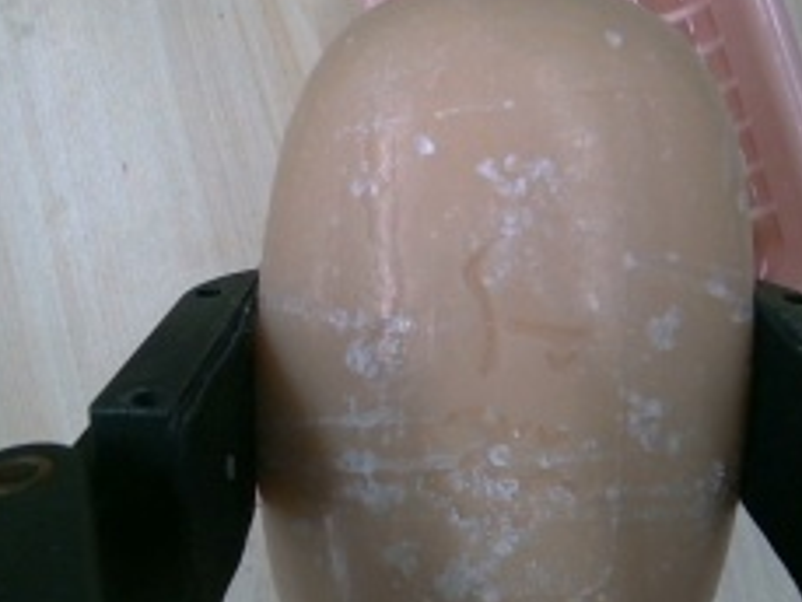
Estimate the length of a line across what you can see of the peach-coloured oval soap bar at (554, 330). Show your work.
True size: about 5.2 cm
Endpoints: (260, 330), (747, 330)
Size in pixels = 747 - 260 = 487 px
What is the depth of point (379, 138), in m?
0.074
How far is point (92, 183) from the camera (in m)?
0.192
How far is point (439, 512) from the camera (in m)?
0.073
